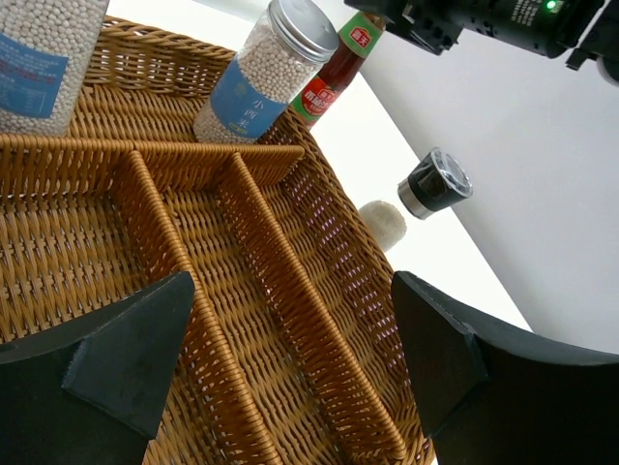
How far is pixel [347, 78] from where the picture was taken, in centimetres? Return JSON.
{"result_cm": 43.4}
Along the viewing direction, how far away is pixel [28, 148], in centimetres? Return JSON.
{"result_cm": 20.2}
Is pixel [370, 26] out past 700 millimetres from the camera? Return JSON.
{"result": false}
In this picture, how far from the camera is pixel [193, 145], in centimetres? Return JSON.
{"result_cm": 27.5}
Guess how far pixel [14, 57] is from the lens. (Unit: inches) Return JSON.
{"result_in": 7.6}
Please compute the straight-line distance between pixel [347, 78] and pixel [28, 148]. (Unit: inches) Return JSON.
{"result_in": 13.2}
